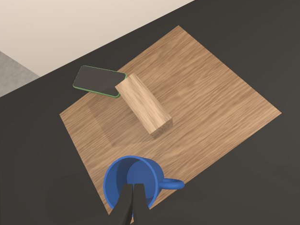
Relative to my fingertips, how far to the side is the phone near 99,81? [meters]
0.110 m left to line up with the phone near 99,81.
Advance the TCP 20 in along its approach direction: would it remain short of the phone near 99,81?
no
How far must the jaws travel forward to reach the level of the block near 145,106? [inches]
7.2 in from the fingertips.
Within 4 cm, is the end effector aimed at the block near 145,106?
yes
